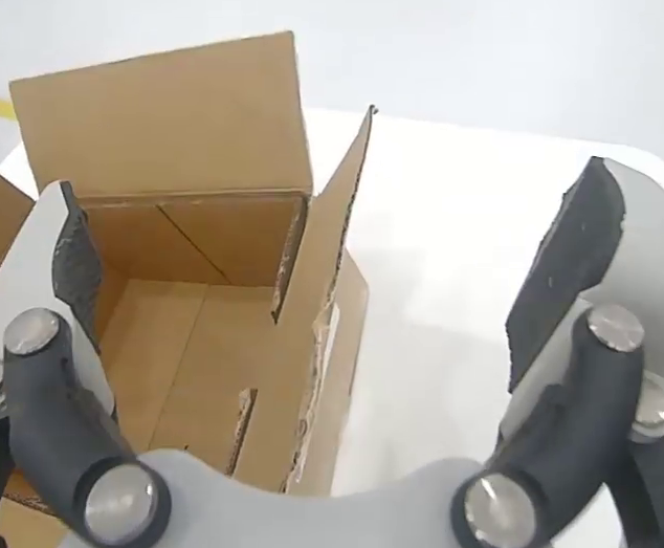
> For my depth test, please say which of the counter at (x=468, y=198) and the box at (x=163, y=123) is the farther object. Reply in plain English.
My answer is the counter.
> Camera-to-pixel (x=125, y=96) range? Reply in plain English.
Roughly 41.5 cm from the viewpoint.
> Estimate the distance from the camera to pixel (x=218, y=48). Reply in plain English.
I'd estimate 36.0 cm.
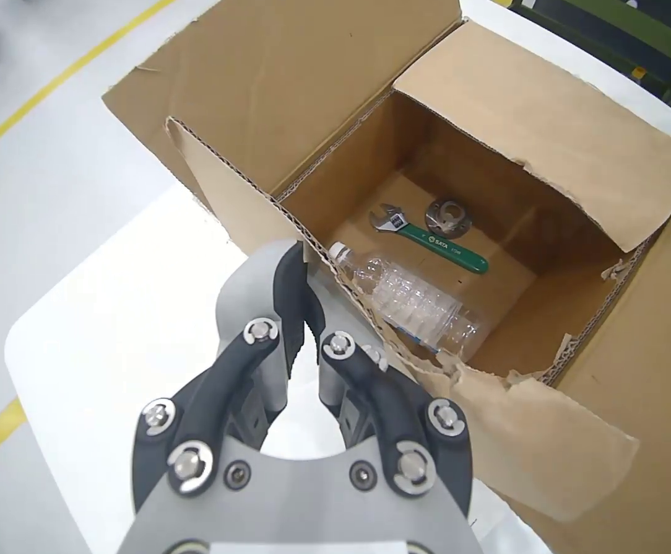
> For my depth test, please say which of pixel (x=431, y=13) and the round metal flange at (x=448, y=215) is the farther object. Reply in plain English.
My answer is the round metal flange at (x=448, y=215).
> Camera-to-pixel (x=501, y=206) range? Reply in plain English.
Roughly 39.1 cm from the viewpoint.
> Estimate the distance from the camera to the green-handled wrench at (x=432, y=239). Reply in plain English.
I'd estimate 37.7 cm.
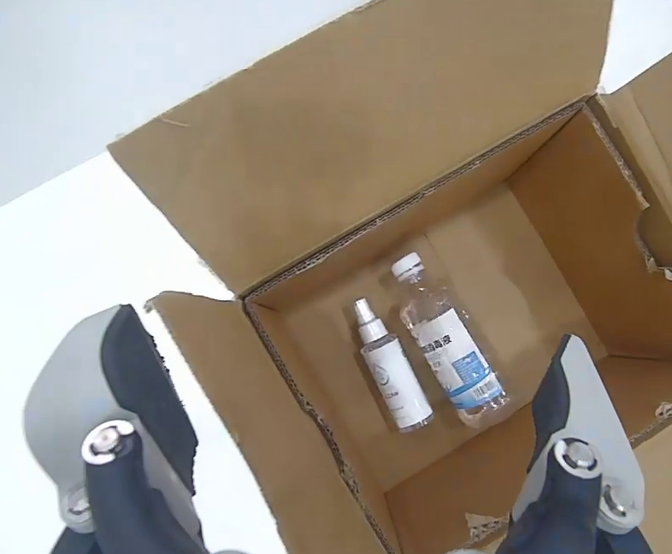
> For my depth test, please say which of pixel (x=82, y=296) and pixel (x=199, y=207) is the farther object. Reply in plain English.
My answer is pixel (x=82, y=296).
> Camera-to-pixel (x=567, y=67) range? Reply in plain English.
Roughly 27.1 cm from the viewpoint.
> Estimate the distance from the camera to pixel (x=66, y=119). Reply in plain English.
I'd estimate 110.5 cm.
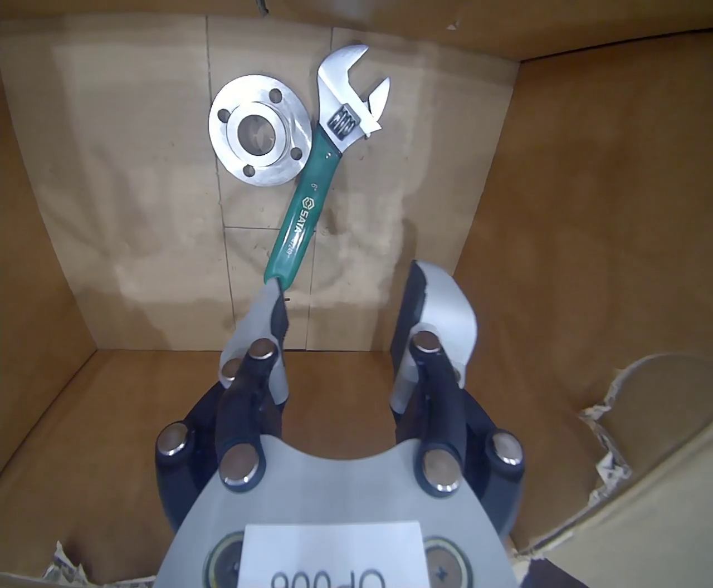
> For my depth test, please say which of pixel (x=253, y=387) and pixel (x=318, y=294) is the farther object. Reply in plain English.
My answer is pixel (x=318, y=294).
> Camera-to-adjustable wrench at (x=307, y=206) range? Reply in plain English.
Roughly 16.4 cm from the viewpoint.
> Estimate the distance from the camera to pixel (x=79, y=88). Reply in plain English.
I'd estimate 12.6 cm.
